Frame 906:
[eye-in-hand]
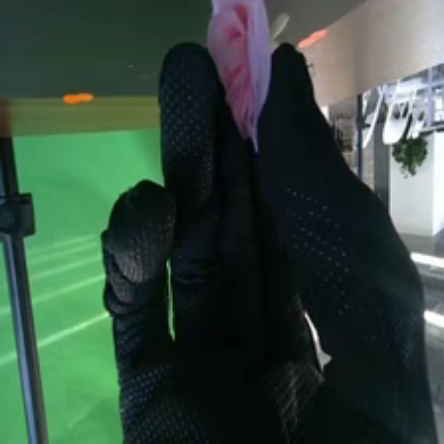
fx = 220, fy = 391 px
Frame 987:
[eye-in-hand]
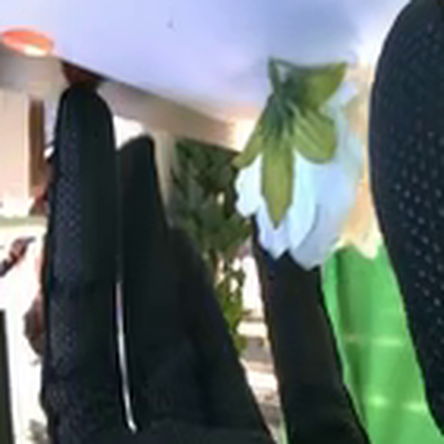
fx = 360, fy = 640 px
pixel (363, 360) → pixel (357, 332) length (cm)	5.6
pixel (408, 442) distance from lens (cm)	111.0
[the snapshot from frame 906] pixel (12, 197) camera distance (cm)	27.0
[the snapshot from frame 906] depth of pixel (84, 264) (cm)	101.1
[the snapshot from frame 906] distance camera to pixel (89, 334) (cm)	103.5
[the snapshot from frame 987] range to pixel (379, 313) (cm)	114.0
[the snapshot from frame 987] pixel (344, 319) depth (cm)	119.1
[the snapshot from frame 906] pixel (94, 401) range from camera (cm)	105.7
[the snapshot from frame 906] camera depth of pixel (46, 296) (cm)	94.1
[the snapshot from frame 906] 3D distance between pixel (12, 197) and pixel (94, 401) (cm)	100.0
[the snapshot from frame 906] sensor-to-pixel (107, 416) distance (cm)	109.3
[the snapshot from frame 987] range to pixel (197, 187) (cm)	269.8
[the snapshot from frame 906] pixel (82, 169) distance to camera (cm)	99.3
